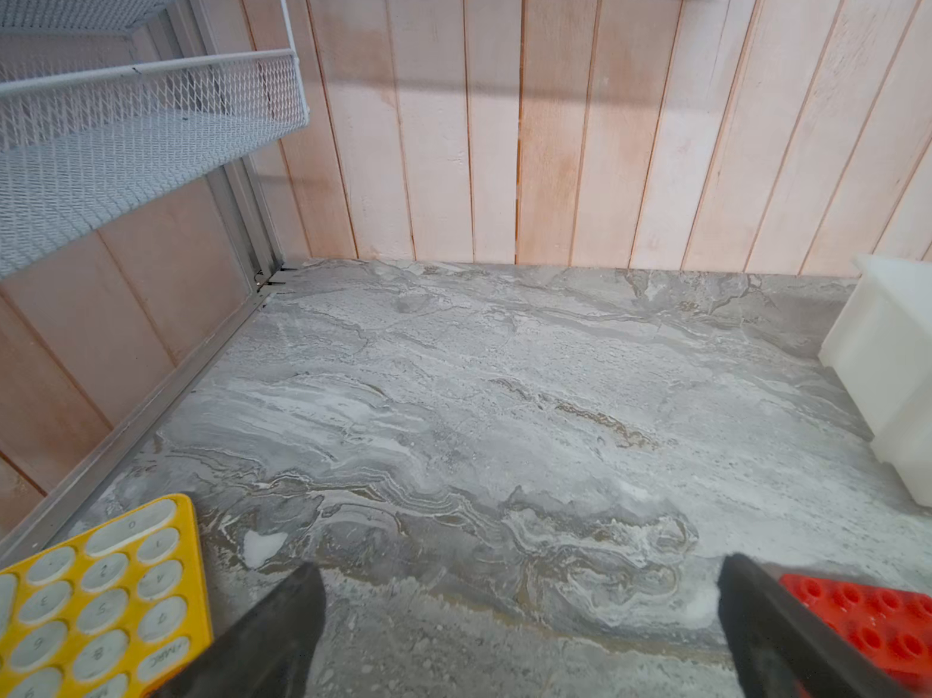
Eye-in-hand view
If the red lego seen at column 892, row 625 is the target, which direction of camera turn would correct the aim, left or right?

right

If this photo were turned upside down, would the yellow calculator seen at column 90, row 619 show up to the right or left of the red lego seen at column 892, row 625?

right

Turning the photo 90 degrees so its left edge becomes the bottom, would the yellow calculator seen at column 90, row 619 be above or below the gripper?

below

